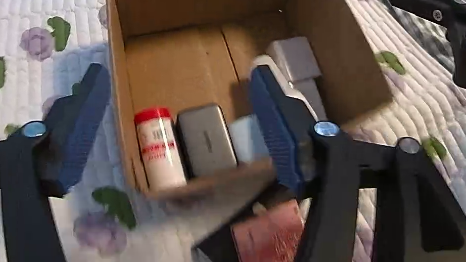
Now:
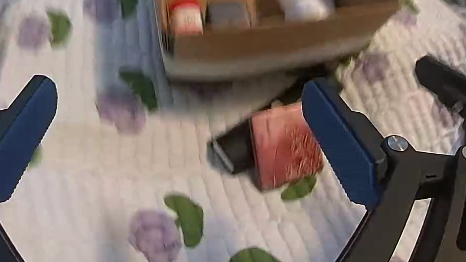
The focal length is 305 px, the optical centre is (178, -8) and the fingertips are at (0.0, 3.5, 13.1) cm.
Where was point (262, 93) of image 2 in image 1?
[242, 194]
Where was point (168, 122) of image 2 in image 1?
[149, 235]
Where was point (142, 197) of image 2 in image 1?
out of view
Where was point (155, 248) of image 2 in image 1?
out of view
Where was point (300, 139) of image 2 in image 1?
[283, 239]
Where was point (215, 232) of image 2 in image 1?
out of view
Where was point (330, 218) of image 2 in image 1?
out of view
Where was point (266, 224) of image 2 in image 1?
out of view
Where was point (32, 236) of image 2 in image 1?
out of view
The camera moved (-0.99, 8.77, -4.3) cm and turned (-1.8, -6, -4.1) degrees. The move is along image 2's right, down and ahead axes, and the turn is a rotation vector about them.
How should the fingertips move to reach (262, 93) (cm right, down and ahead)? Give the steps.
In image 1: (242, 194)
Lens distortion: too large to triangulate
Depth by eye ≈ 28.1 cm
Right of the camera ≈ 8.3 cm
Down from the camera ≈ 9.9 cm
From the fingertips = (right, down, depth) - fingertips = (8.3, 9.9, 28.1) - (0.0, 3.5, 13.1) = (8.3, 6.4, 15.0) cm
Is that point where the fingertips would close? no
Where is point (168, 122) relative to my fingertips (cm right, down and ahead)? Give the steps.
In image 1: (149, 235)
Lens distortion: too large to triangulate
Depth by eye ≈ 25.2 cm
Right of the camera ≈ -0.9 cm
Down from the camera ≈ 11.5 cm
From the fingertips = (right, down, depth) - fingertips = (-0.9, 11.5, 25.2) - (0.0, 3.5, 13.1) = (-0.9, 8.0, 12.1) cm
Is that point where the fingertips would close? no
